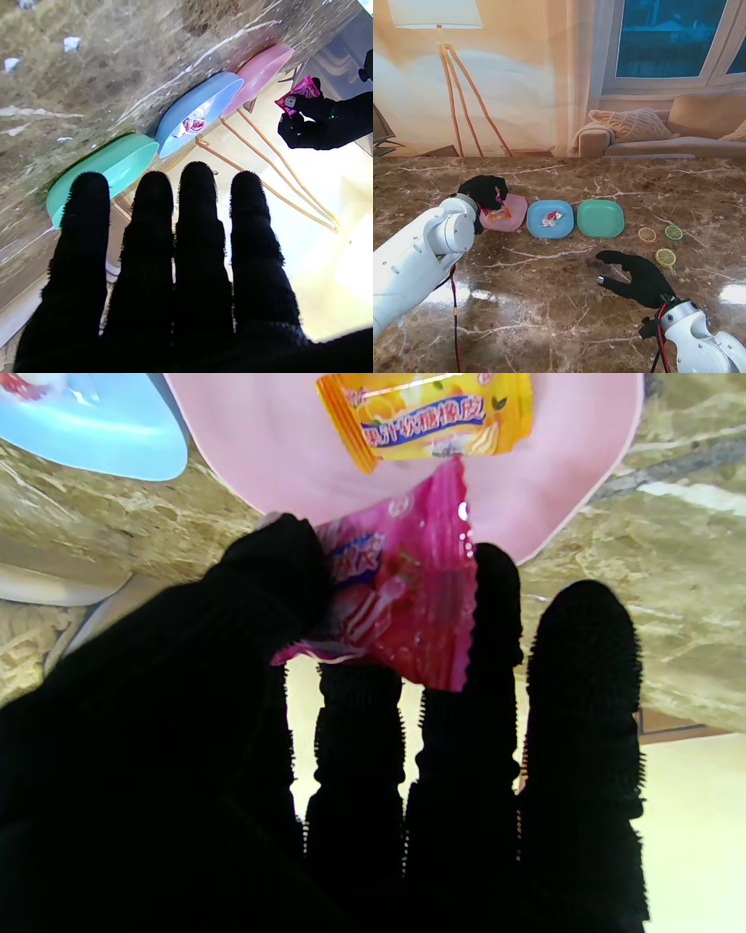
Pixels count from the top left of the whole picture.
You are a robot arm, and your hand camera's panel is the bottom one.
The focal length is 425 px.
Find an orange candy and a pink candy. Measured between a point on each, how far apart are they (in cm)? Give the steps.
Orange candy: pixel (427, 415), depth ≈ 13.8 cm
Pink candy: pixel (404, 599), depth ≈ 8.1 cm
Offset in the image plane ≈ 7.0 cm
Depth offset = 13.8 - 8.1 = 5.7 cm
Distance = √(offset in the image plane² + depth offset²) = √(7.0² + 5.7²) = 9.0 cm
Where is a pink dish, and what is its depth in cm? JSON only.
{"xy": [267, 452], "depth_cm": 17.3}
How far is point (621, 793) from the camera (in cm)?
8.3
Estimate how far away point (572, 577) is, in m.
0.225
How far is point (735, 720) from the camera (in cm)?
33.7
